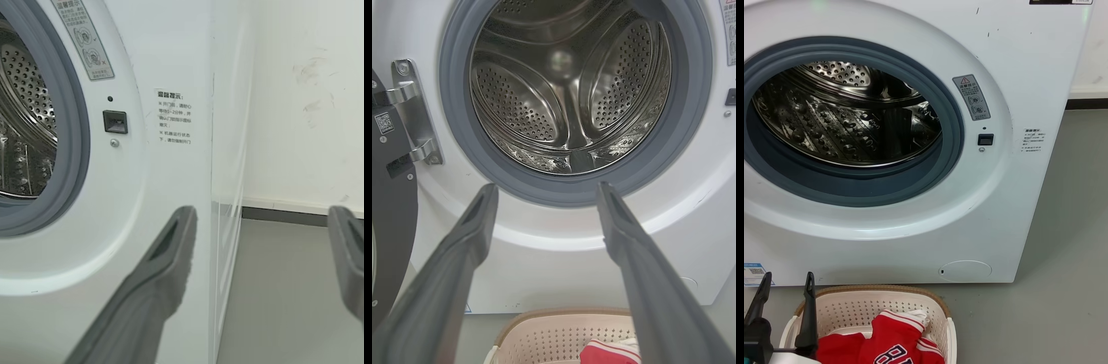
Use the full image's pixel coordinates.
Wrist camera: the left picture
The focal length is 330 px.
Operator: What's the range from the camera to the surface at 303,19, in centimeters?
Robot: 77.3
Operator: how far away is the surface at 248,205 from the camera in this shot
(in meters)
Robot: 1.026
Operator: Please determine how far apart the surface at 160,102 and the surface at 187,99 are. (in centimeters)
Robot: 2.5
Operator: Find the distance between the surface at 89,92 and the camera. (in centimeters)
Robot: 35.0
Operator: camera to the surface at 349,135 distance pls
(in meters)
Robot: 0.846
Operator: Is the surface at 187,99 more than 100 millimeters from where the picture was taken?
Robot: Yes.
